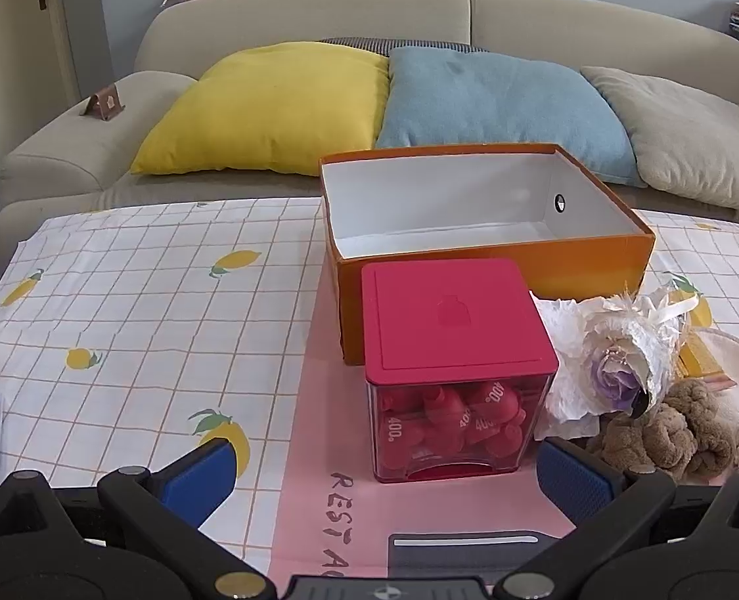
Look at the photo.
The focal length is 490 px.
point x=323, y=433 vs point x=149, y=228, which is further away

point x=149, y=228

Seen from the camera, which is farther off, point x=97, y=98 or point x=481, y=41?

point x=481, y=41

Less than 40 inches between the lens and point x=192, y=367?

yes

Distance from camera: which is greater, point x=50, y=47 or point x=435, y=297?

point x=50, y=47

